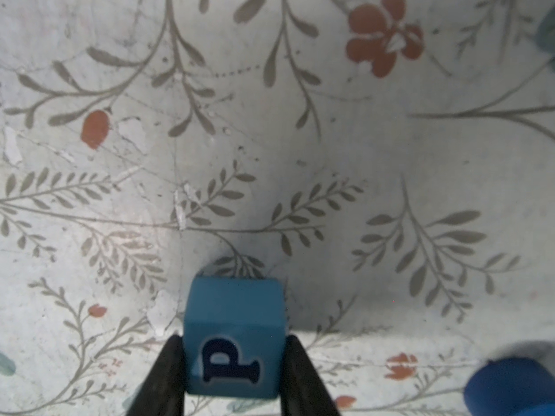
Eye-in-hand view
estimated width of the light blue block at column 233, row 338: 2.8 cm
